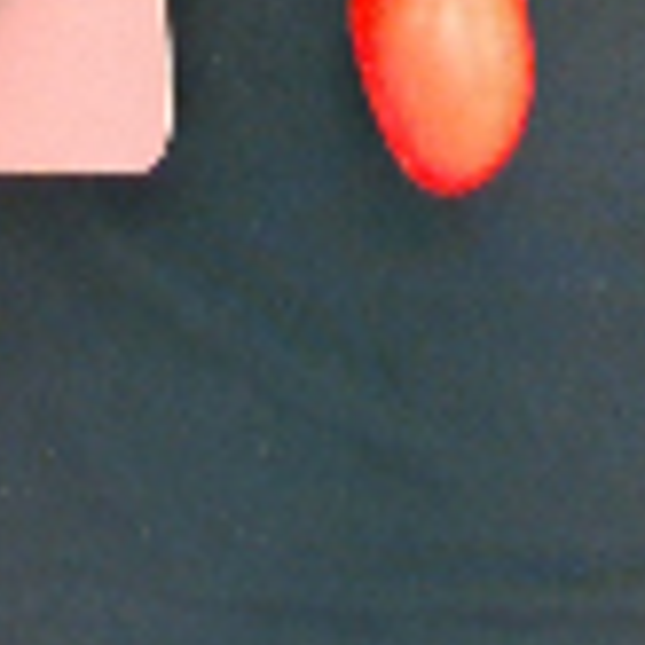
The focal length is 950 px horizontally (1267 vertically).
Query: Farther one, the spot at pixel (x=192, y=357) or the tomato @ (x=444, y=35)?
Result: The spot at pixel (x=192, y=357)
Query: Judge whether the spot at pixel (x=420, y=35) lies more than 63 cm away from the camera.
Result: No
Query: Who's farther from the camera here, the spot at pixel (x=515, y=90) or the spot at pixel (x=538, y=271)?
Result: The spot at pixel (x=538, y=271)
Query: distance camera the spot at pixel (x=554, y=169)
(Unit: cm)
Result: 34.6 cm
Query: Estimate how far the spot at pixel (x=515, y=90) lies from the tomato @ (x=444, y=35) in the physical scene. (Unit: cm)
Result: 2.8 cm
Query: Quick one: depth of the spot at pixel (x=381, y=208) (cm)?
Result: 33.8 cm
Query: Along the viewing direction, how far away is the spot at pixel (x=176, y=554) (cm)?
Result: 36.4 cm
